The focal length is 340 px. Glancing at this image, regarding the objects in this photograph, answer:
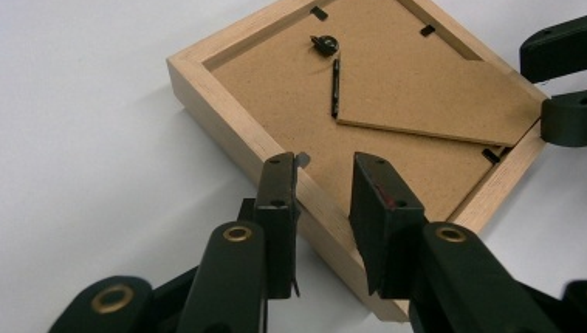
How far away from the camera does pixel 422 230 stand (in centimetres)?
6.7

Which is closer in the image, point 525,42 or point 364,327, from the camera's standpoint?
point 364,327

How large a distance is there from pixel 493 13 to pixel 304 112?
183 millimetres

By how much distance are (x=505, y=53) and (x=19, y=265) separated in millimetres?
265

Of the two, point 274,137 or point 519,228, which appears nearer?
point 274,137

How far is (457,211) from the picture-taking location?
0.116 meters

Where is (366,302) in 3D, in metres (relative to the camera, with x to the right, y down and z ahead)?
(0.023, 0.043, 0.107)

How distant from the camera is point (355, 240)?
3.61 inches

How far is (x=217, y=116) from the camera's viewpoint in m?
0.111

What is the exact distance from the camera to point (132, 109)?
0.146 m

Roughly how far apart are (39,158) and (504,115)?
18.6cm

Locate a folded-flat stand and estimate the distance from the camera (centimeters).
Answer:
(435, 89), 13.9 centimeters

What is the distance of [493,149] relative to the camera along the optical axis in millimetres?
131

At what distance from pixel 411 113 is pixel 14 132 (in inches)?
6.14

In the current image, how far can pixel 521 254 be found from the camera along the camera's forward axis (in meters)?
0.153

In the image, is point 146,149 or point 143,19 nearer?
point 146,149

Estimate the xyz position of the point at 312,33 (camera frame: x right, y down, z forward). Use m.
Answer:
(0.008, -0.056, 0.141)

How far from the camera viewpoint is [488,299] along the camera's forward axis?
49 millimetres
